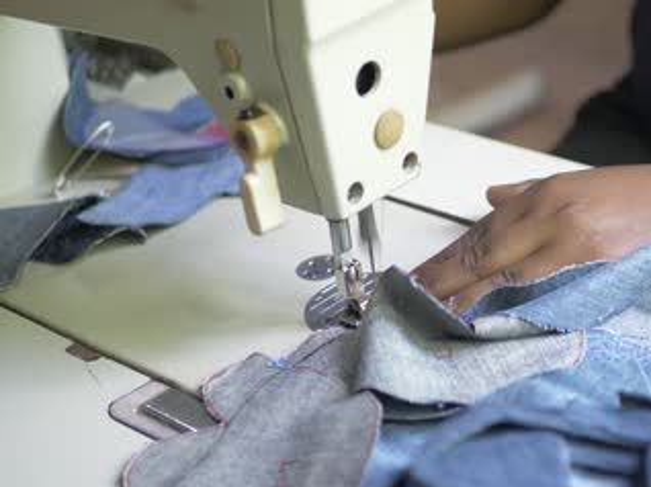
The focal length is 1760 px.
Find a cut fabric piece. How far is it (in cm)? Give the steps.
Location: (449, 348)
Edges: (361, 340), (580, 359)
Span in the image = √((580 - 361)² + (359 - 340)²) = 220 px
Actual span ≈ 10.6 cm
Distance from the camera = focal length × actual span / span in the image = 1760 × 10.6 / 220 = 84.8 cm
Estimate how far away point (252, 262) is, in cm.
103.8
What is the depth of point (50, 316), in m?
0.998
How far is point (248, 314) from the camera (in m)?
0.978
